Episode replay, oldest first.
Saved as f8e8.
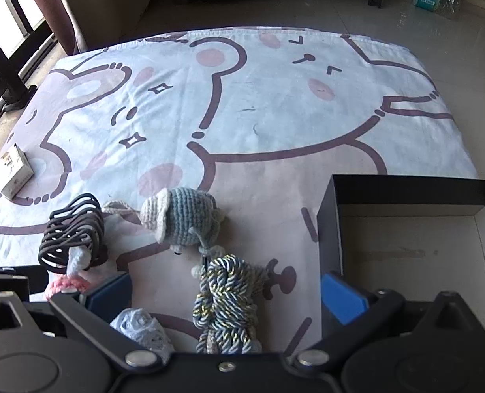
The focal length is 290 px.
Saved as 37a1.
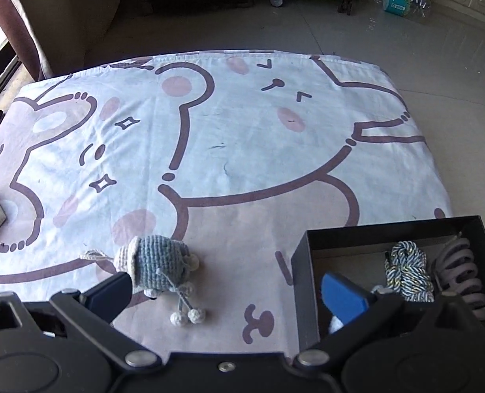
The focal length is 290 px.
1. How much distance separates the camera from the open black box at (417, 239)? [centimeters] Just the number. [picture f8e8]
24.9
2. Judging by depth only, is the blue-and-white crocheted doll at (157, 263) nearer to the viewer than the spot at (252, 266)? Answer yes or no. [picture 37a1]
Yes
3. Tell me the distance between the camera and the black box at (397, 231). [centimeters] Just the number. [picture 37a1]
23.8
